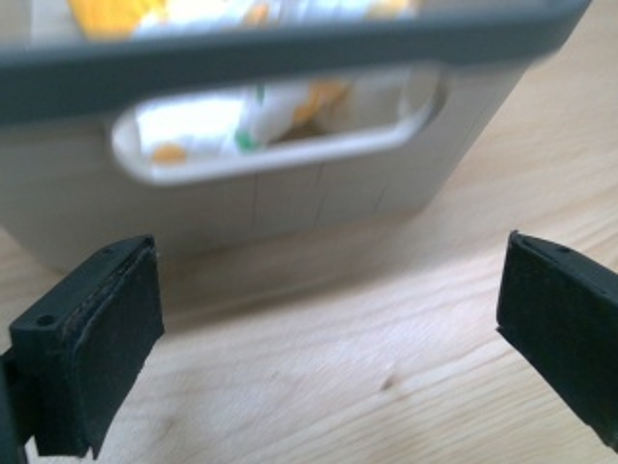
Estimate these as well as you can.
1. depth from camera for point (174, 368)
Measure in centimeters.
~13.1 cm
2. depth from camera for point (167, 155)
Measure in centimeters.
~15.8 cm
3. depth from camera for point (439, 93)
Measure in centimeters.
~11.5 cm
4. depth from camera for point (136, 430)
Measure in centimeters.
~11.9 cm
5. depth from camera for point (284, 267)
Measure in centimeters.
~15.7 cm
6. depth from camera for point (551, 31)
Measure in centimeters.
~10.7 cm
